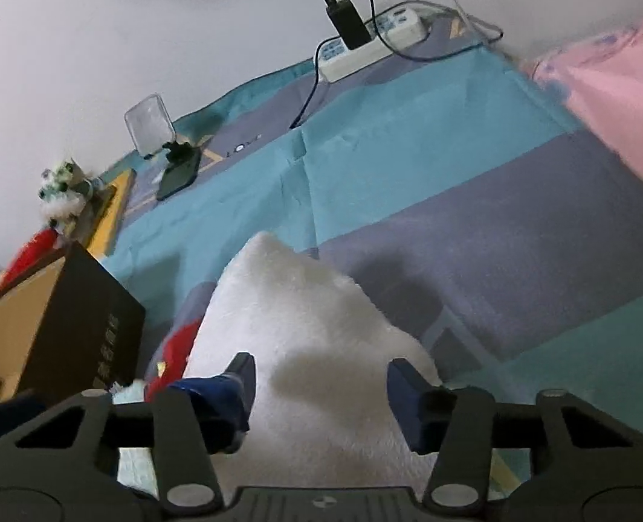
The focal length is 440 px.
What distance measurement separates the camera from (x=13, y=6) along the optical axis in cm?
50.6

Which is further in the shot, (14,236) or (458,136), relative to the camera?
(14,236)

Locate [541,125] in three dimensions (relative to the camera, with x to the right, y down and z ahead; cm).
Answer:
(19.0, -11.7, 34.4)

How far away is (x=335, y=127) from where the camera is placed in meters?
0.49

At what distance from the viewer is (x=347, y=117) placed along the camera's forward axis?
49.0 centimetres

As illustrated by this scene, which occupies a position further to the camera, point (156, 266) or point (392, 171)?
point (156, 266)

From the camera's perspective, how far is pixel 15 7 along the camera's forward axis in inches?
20.00

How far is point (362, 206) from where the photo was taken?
379 millimetres

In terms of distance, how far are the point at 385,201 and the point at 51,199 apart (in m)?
0.61

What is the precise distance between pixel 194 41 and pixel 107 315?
0.47m

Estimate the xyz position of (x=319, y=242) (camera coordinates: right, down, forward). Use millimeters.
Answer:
(-2, -15, 372)

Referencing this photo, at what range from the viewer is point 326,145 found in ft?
1.54

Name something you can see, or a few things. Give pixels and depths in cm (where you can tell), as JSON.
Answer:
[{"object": "teal-and-grey striped cover", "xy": [507, 224], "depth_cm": 29.3}, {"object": "white towel", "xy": [302, 320]}, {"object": "open brown cardboard box", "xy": [42, 338], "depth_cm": 27.3}, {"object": "white power strip", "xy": [374, 47], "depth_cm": 56.4}, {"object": "small mirror stand", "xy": [157, 133]}]

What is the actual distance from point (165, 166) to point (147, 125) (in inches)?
4.23

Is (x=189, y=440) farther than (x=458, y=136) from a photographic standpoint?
No

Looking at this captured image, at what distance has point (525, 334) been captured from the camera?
23.2 cm

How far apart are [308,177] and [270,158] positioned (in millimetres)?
82

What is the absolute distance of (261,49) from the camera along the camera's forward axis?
644 millimetres
